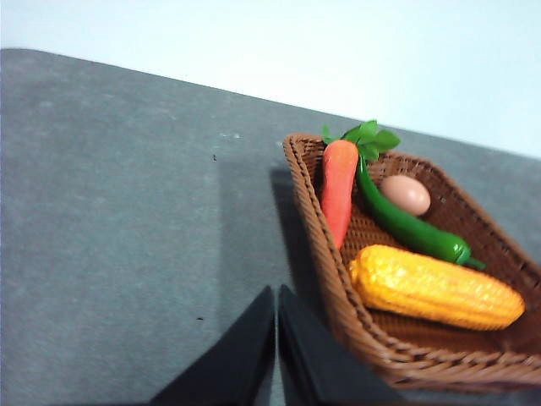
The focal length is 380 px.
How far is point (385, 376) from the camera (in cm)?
22.0
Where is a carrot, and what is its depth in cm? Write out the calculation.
Pixel: (338, 190)
Opposite edges: (322, 193), (352, 195)
Span in pixels = √((352 - 322)² + (195 - 193)²) = 30 px
Physical span ≈ 3.0 cm
Depth = focal length × physical span / span in pixels = 380 × 3.0 / 30 = 38.0 cm
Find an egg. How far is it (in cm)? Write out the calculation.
Pixel: (406, 194)
Opposite edges: (385, 177), (429, 208)
Span in pixels = √((429 - 385)² + (208 - 177)²) = 54 px
Physical span ≈ 5.8 cm
Depth = focal length × physical span / span in pixels = 380 × 5.8 / 54 = 40.8 cm
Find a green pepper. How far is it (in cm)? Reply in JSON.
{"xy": [410, 229], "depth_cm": 37.5}
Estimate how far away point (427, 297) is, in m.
0.276
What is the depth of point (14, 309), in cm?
23.4
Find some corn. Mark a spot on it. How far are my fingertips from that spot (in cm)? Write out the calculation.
Where the fingertips would meet: at (279, 295), depth ≈ 12.3 cm
Corn: at (435, 288), depth ≈ 27.8 cm
Forward = object depth - fingertip depth = 27.8 - 12.3 = 15.5 cm
Right of the fingertips ≈ 11.3 cm
Down from the fingertips ≈ 3.2 cm
Total distance = √(forward² + right² + down²) = √(15.5² + 11.3² + 3.2²) = 19.4 cm
